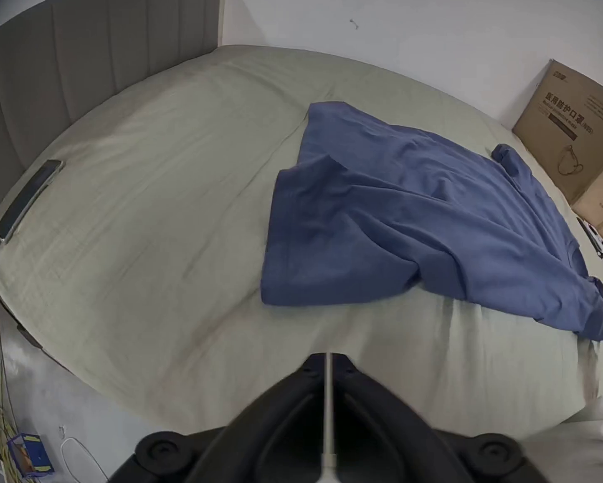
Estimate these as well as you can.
pixel (193, 261) further than 9.2 cm from cam
Write 1 for yes and 0 for no. -> 1
What's the camera depth reading for pixel (207, 79) (cm)? Round it. Number only. -> 46
Depth of pixel (482, 158) from the viewer (cm)? Round it. Number only. -> 37
camera-to-pixel (333, 62) minus camera-to-pixel (492, 359) (cm)? Round it. Number only. -> 55
what depth is pixel (171, 198) at
Give it in cm. Round it. Number only. -> 23
